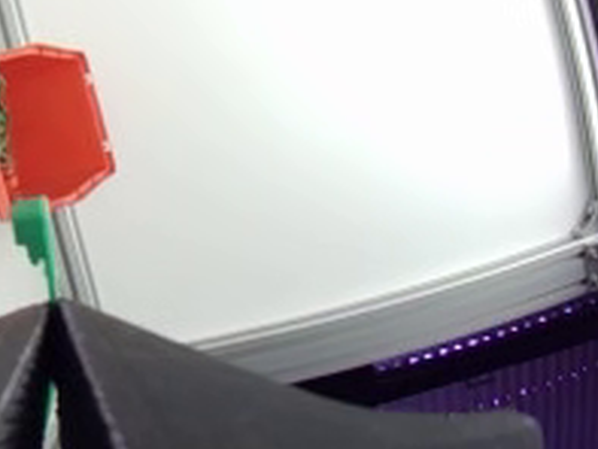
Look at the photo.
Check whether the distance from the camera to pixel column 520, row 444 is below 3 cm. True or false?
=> False.
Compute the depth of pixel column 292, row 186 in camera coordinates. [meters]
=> 0.905 m.
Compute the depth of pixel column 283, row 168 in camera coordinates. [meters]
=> 0.898 m.
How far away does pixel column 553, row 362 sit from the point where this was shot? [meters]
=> 2.883 m.
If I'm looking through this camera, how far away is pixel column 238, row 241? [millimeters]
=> 912 mm.
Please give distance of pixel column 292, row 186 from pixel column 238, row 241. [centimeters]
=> 10.1 cm.
